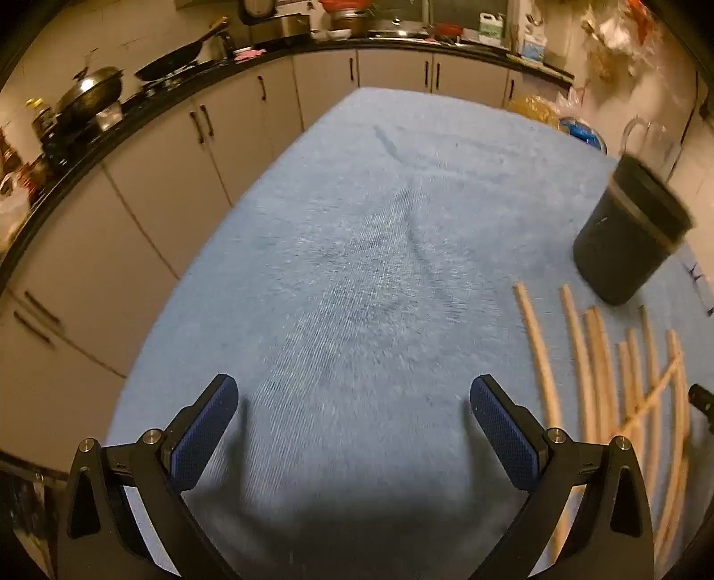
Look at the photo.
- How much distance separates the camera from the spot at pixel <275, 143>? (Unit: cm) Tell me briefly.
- The spot at pixel <275, 143> appears at a camera distance of 122.5 centimetres.
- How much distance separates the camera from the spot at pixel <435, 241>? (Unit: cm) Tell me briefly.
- The spot at pixel <435, 241> appears at a camera distance of 16.6 centimetres.
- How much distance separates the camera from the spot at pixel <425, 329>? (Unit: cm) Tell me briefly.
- The spot at pixel <425, 329> appears at a camera distance of 13.4 centimetres.
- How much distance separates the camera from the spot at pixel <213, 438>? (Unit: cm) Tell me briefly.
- The spot at pixel <213, 438> appears at a camera distance of 8.2 centimetres.
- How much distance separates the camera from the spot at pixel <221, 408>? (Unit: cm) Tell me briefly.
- The spot at pixel <221, 408> appears at a camera distance of 9.2 centimetres.
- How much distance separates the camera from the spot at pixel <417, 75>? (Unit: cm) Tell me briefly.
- The spot at pixel <417, 75> appears at a camera distance of 96.3 centimetres.
